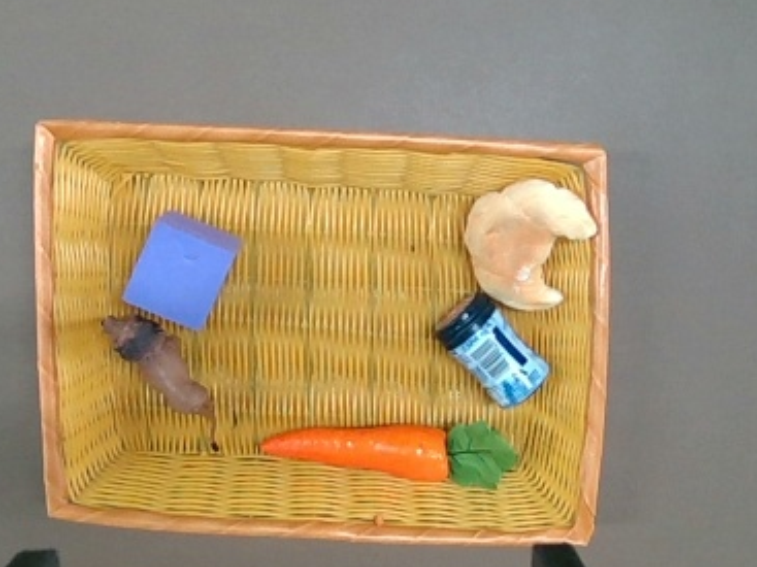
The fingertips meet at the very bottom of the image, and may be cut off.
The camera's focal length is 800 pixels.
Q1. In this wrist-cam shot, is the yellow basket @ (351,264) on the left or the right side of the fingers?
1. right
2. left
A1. 1

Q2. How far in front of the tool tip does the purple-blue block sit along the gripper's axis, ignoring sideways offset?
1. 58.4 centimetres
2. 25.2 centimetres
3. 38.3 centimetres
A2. 3

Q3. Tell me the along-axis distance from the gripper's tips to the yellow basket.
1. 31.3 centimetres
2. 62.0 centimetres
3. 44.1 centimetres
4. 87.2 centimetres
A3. 3

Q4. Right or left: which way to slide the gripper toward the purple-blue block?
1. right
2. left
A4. 2

